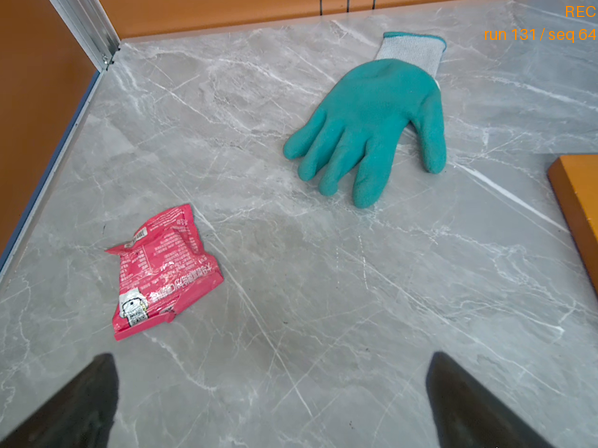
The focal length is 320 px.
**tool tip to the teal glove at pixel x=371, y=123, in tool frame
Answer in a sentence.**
For the tool tip to get to the teal glove at pixel x=371, y=123, move it 94 millimeters to the right, 8 millimeters up and 227 millimeters forward.

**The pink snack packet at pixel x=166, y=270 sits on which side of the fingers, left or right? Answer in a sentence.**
To grasp the pink snack packet at pixel x=166, y=270, the jaws have to slide left.

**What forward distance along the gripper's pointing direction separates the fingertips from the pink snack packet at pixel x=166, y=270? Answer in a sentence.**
The pink snack packet at pixel x=166, y=270 lies ahead of the gripper tips, along the gripper axis, by 139 millimeters.

